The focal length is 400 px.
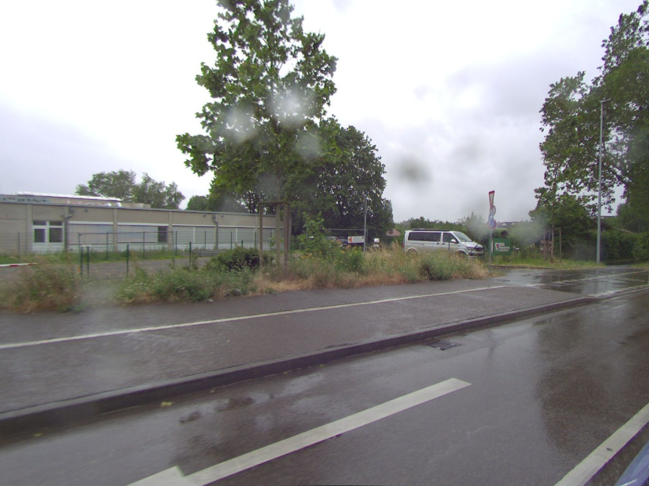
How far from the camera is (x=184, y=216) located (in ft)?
132

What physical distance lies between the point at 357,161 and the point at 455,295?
45.3 m

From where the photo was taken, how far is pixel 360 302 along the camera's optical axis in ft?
26.4

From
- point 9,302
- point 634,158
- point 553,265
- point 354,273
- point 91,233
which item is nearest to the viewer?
point 9,302

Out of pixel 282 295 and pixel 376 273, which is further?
pixel 376 273

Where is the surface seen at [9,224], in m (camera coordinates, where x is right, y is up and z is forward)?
(-23.71, 1.32, 31.43)

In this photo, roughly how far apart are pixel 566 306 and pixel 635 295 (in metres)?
3.98

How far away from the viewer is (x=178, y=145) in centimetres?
990

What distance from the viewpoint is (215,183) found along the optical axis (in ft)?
38.6

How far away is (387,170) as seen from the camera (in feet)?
160

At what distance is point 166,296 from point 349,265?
5.48 m

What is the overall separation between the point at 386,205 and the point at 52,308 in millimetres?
43853

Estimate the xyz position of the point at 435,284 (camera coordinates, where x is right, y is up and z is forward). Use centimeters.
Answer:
(316, -112, 1129)

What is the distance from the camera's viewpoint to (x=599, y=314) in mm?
8217

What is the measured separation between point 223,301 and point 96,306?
2055 millimetres

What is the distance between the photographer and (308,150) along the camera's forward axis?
8855 mm

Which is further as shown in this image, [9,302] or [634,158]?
[634,158]

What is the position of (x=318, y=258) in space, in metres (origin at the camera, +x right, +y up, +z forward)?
(-0.17, -0.41, 11.22)

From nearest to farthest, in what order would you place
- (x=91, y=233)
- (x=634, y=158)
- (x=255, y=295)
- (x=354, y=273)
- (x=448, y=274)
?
1. (x=255, y=295)
2. (x=354, y=273)
3. (x=448, y=274)
4. (x=634, y=158)
5. (x=91, y=233)

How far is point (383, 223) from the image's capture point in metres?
48.7

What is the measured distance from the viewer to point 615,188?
1220 inches

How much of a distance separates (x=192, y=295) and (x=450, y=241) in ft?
60.8

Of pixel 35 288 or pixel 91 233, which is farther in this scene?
pixel 91 233
